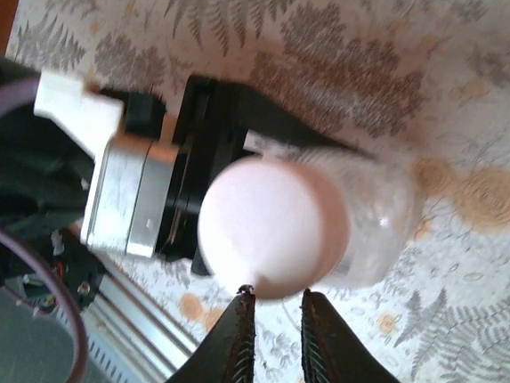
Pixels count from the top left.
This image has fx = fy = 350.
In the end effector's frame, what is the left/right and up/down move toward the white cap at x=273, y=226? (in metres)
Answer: 0.001 m left and 0.023 m up.
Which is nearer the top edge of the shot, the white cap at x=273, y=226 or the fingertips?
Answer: The white cap at x=273, y=226.
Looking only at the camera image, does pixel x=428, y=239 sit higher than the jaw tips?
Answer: Yes.
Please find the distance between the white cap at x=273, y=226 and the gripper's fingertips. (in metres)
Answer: Roughly 0.024 m.
